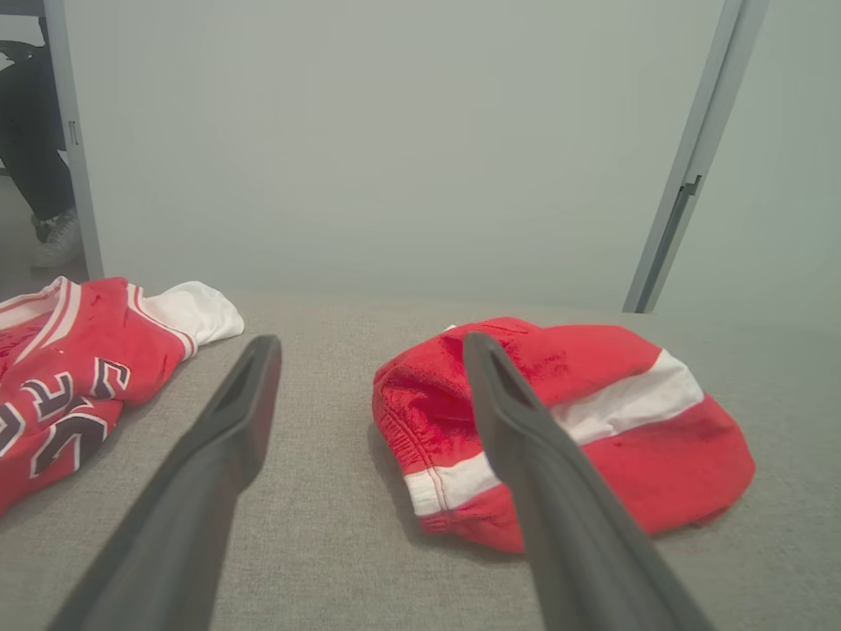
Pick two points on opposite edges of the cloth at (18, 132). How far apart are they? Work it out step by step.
Actual span ≈ 40.5 cm
Edges: (7, 67), (31, 208)
Apparent span = √((31 - 7)² + (208 - 67)²) = 143 px
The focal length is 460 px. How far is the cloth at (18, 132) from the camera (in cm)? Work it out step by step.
Depth = focal length × actual span / apparent span = 460 × 40.5 / 143 = 130.3 cm
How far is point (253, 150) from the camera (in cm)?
70.7
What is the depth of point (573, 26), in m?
0.657
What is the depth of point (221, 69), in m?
0.657
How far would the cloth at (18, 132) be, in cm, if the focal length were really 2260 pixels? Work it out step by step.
Depth = focal length × actual span / apparent span = 2260 × 40.5 / 143 = 640.1 cm
